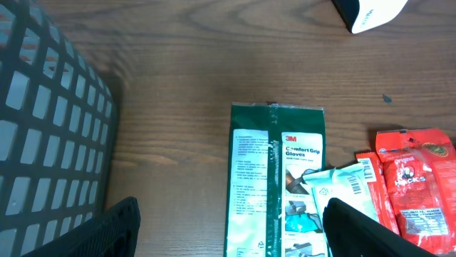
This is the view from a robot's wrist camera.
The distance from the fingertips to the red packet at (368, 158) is 30 cm.
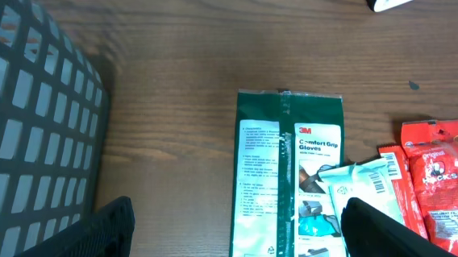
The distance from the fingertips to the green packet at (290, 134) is 25 cm.
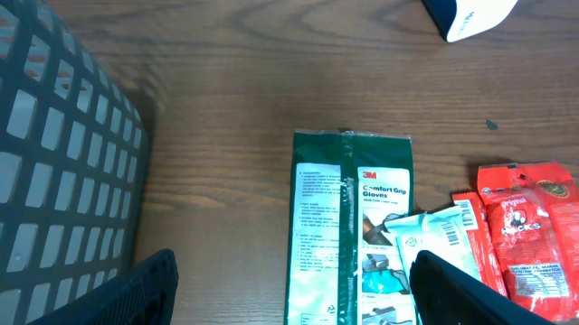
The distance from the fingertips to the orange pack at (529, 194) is 32 cm.
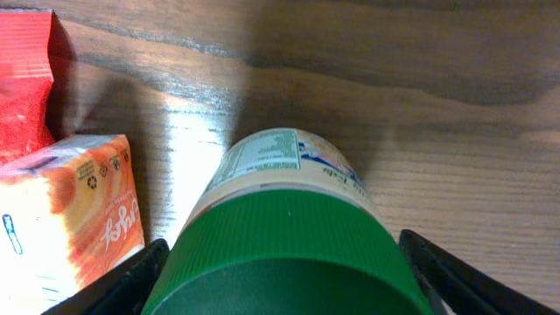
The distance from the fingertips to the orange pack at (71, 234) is 7 cm.
